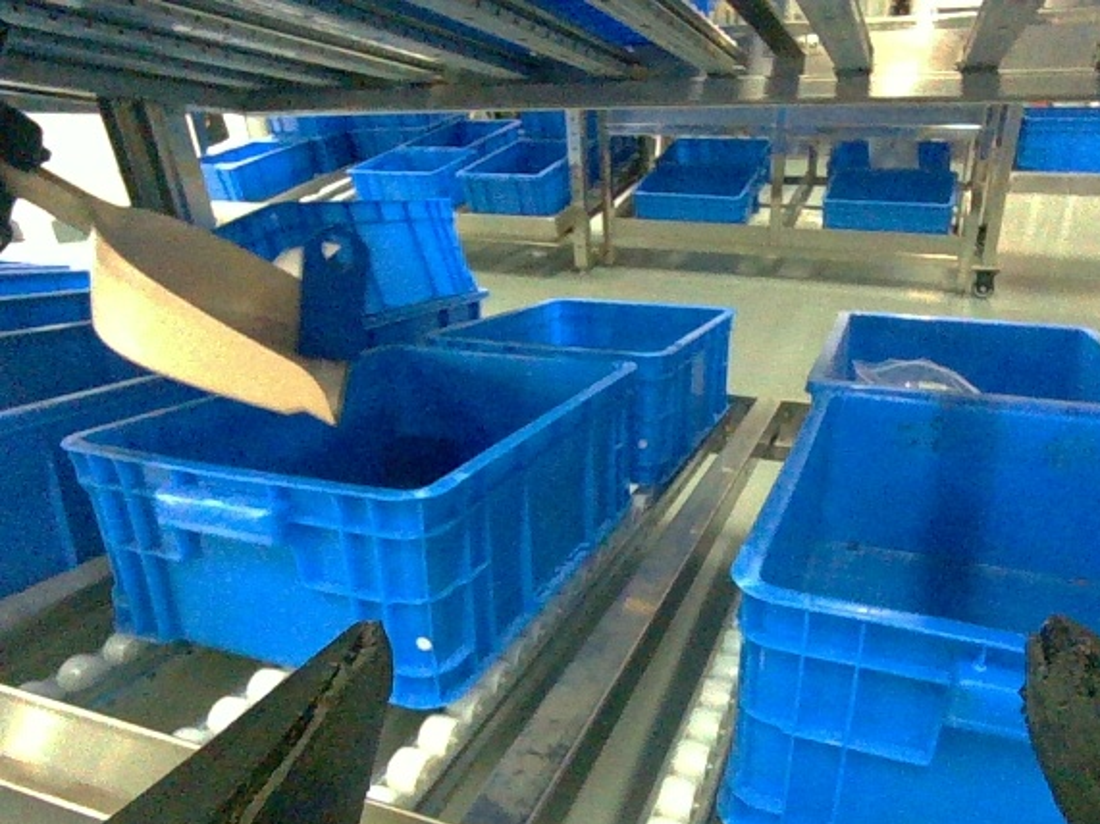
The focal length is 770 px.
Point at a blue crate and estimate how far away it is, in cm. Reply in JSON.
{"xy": [469, 480], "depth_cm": 51.6}
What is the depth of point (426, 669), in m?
0.529
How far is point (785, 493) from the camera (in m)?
0.504
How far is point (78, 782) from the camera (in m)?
0.509
